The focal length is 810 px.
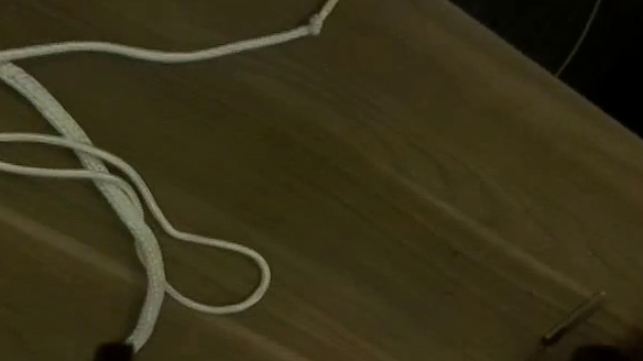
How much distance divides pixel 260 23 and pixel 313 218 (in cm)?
15.3

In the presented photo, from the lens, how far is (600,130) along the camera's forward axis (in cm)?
63.2

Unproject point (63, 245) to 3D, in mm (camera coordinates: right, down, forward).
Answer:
(-193, 48, 585)

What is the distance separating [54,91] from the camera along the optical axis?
0.535 metres

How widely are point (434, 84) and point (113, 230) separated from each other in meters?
0.253

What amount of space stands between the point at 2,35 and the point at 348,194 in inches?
10.55

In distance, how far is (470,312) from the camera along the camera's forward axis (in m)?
0.674

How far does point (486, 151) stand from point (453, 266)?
0.096 metres

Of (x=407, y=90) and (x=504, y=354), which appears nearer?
(x=407, y=90)

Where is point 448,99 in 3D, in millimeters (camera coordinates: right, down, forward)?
(87, -56, 599)

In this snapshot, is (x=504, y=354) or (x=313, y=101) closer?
(x=313, y=101)

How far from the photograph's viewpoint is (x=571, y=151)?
0.634 metres

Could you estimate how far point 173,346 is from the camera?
629 millimetres

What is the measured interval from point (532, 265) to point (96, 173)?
1.150 feet

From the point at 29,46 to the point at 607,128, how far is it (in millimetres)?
414

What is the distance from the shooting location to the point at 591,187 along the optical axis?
65.1cm

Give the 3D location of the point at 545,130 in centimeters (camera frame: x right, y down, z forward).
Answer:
(15.9, -3.4, 62.3)

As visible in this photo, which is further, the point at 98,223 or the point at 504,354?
the point at 504,354

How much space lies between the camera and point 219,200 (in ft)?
1.955

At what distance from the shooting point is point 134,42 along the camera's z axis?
1.762 ft

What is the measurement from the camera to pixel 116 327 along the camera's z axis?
61.5 centimetres
